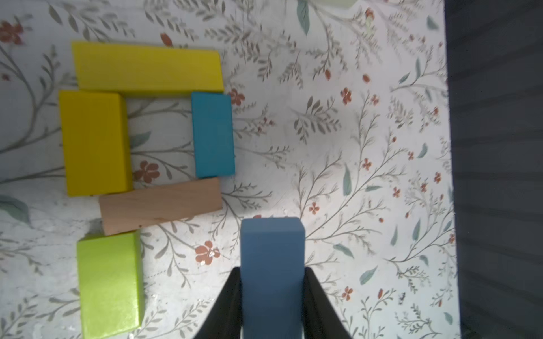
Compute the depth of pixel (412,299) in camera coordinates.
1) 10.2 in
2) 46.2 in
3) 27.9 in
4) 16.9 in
1
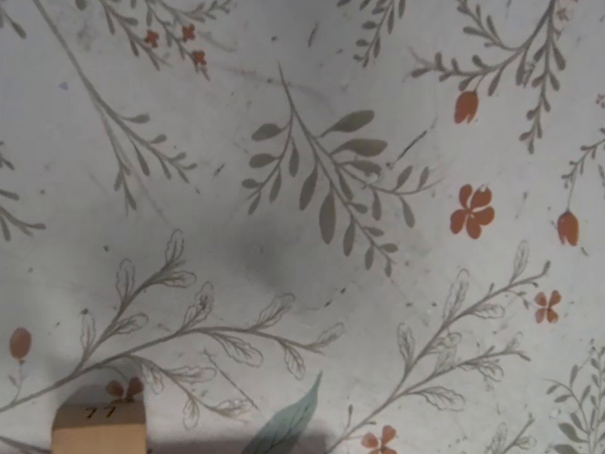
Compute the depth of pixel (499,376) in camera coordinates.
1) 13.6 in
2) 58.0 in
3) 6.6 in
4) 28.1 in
3
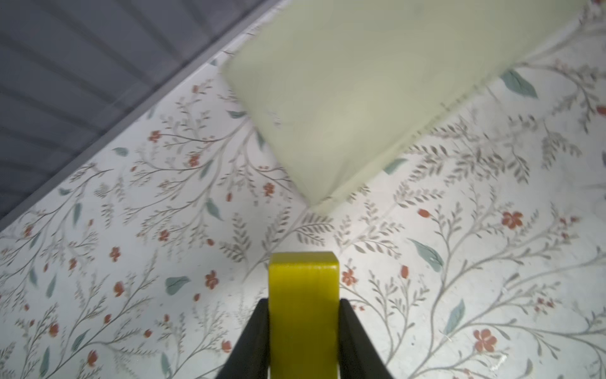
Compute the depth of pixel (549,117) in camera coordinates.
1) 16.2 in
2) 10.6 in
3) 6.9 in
3
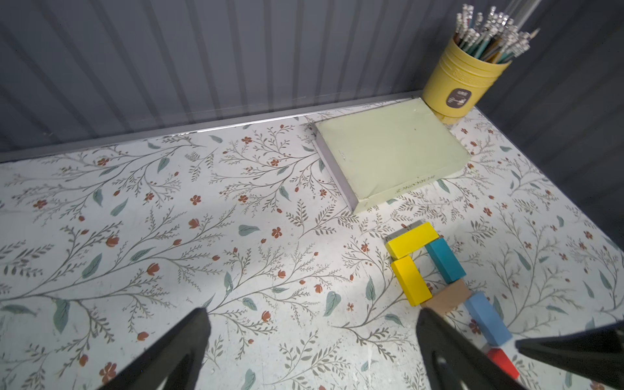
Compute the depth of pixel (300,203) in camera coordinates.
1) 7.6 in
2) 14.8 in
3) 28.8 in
2
